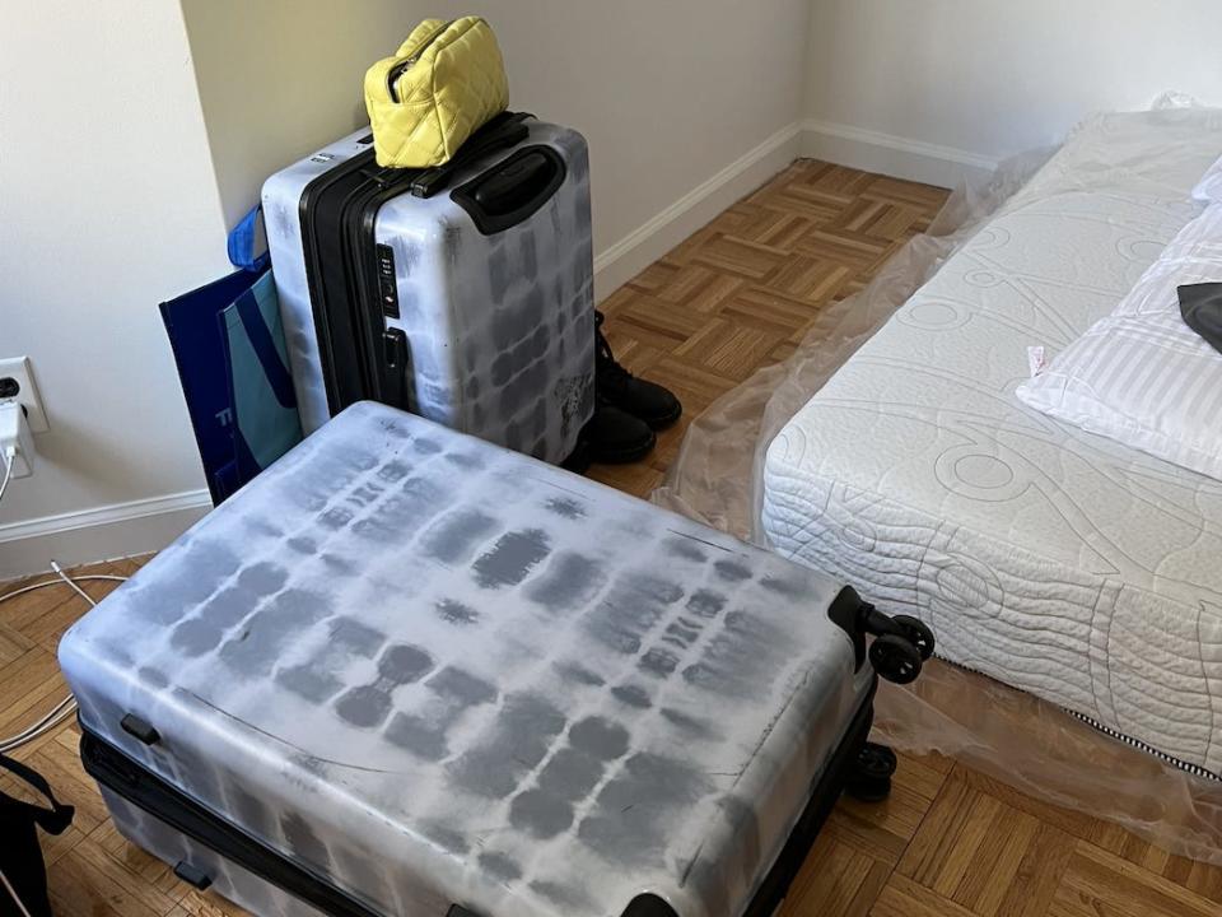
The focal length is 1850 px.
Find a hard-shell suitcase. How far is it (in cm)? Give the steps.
Position in the image: (443, 284)
Edge pixels: (265, 220), (593, 335)
Span in the image = √((593 − 265)² + (335 − 220)²) = 348 px
Actual span ≈ 42.1 cm
Distance = focal length × actual span / span in the image = 1850 × 42.1 / 348 = 223.8 cm
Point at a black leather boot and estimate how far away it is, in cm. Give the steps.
Position in the image: (630, 387)
Edge pixels: (595, 350), (668, 426)
Span in the image = √((668 − 595)² + (426 − 350)²) = 105 px
Actual span ≈ 15.3 cm
Distance = focal length × actual span / span in the image = 1850 × 15.3 / 105 = 269.6 cm
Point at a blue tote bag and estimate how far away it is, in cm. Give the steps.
Position in the image: (234, 368)
Edge pixels: (234, 228), (239, 485)
Span in the image = √((239 − 234)² + (485 − 228)²) = 257 px
Actual span ≈ 31.5 cm
Distance = focal length × actual span / span in the image = 1850 × 31.5 / 257 = 226.8 cm
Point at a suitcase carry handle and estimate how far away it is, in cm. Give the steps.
Position in the image: (474, 149)
Edge pixels: (411, 192), (528, 113)
Span in the image = √((528 − 411)² + (192 − 113)²) = 141 px
Actual span ≈ 17.3 cm
Distance = focal length × actual span / span in the image = 1850 × 17.3 / 141 = 227.0 cm
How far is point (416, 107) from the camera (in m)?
2.159
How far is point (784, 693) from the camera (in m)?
1.844
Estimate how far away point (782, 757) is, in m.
1.809
